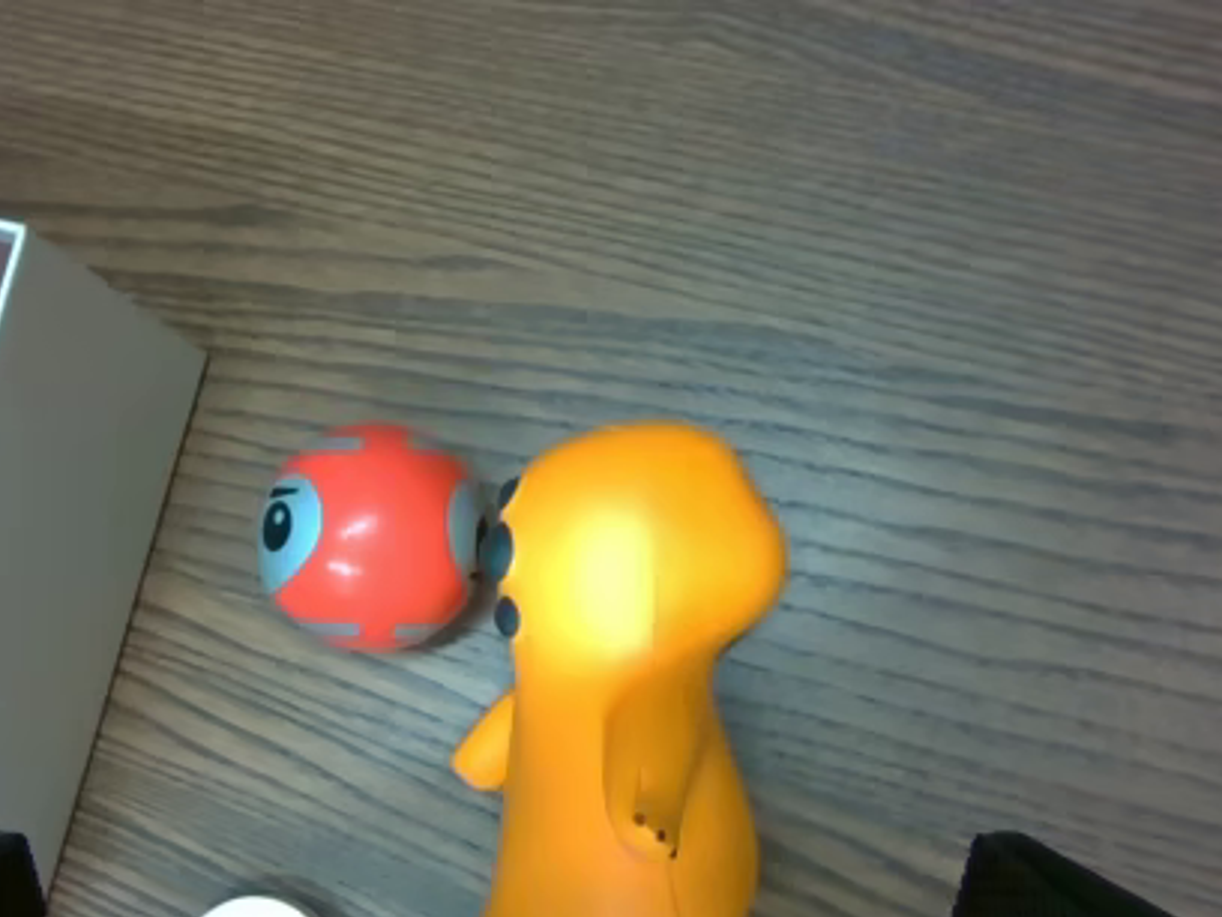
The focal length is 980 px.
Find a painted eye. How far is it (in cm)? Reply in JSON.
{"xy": [295, 513], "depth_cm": 23.2}
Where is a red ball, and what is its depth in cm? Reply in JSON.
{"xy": [366, 528], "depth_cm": 23.0}
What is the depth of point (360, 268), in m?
0.300
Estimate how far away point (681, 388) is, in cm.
27.7
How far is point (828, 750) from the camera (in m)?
0.256
